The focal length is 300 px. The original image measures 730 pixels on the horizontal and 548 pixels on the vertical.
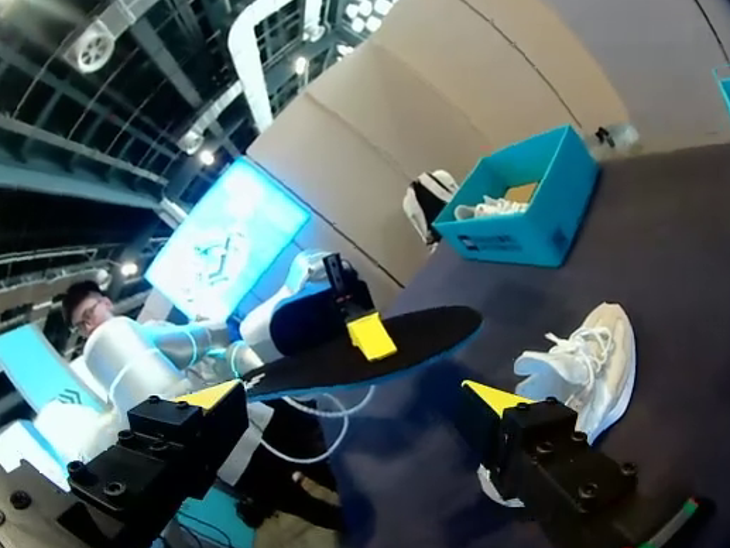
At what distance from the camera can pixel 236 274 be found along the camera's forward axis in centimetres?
177.0

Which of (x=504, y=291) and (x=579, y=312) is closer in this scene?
(x=579, y=312)

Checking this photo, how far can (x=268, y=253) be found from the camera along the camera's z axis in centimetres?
183.0

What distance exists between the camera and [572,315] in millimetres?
399

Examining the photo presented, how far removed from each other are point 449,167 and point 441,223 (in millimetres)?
1662

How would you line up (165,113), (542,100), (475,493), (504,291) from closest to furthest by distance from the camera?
1. (475,493)
2. (504,291)
3. (542,100)
4. (165,113)

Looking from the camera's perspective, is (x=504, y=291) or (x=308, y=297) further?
(x=504, y=291)

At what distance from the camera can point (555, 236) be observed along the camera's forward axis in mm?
480

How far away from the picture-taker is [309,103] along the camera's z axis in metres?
1.92

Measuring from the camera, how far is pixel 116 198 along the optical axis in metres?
4.32

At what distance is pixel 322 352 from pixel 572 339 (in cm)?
28.4

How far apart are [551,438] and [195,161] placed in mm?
7254

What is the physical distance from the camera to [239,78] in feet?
15.13

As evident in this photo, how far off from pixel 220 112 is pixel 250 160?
4.72 meters

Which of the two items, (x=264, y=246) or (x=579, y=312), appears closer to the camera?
(x=579, y=312)

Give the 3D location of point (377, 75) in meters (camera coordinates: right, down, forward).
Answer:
(0.115, -1.568, 1.974)

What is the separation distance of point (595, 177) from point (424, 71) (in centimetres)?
206.5

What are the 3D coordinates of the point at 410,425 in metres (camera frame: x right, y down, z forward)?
(0.093, 0.304, 0.537)

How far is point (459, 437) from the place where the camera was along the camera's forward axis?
0.42 meters

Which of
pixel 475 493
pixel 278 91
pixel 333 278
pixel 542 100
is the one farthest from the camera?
pixel 278 91

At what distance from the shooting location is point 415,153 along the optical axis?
6.945 feet

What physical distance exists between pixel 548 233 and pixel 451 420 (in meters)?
0.38

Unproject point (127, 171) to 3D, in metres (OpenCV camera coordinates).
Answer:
(-5.105, -2.260, 4.637)
